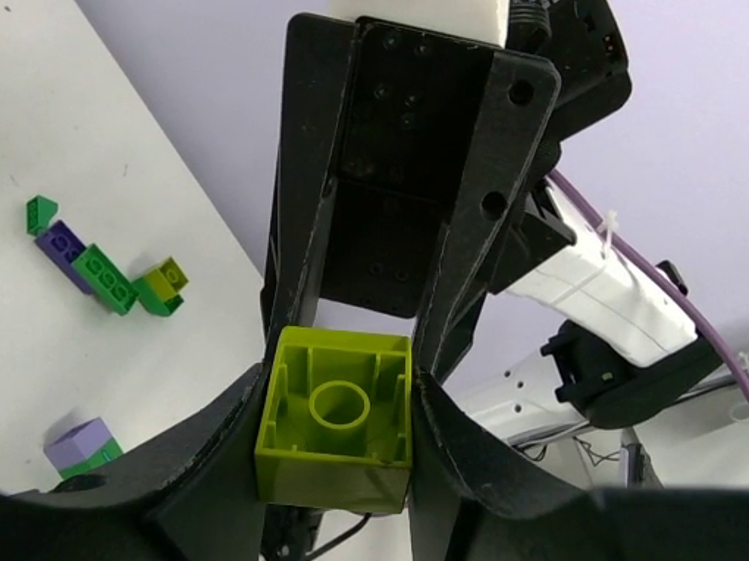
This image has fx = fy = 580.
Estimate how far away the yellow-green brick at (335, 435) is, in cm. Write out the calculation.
True size ≈ 4.0 cm
Edge pixels: (328, 509), (345, 332)
Size in the image = sqrt((345 - 328)^2 + (509 - 332)^2) = 178 px
Depth = focal length * true size / size in the image = 580 * 4.0 / 178 = 13.0 cm
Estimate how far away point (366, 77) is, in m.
0.180
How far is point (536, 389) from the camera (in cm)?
51.5
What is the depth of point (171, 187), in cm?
69.7
